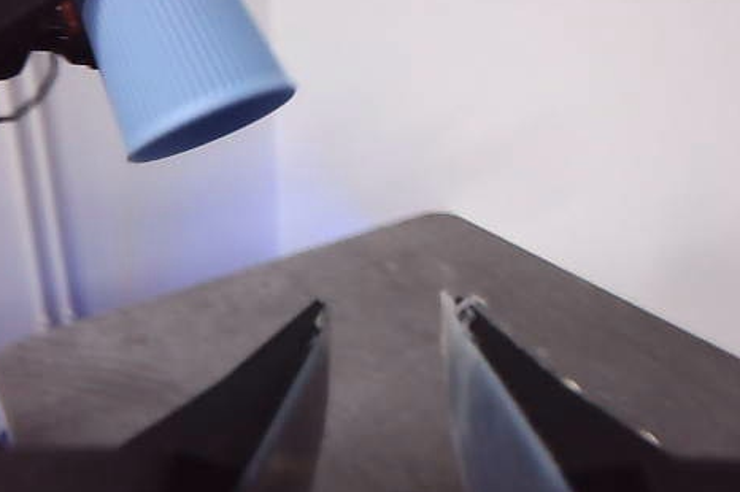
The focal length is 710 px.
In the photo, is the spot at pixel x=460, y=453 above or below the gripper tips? The spot at pixel x=460, y=453 appears below the gripper tips in the photo.
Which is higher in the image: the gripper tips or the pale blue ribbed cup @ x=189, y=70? The pale blue ribbed cup @ x=189, y=70 is higher in the image.
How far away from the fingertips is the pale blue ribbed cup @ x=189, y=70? Around 184mm to the pale blue ribbed cup @ x=189, y=70.
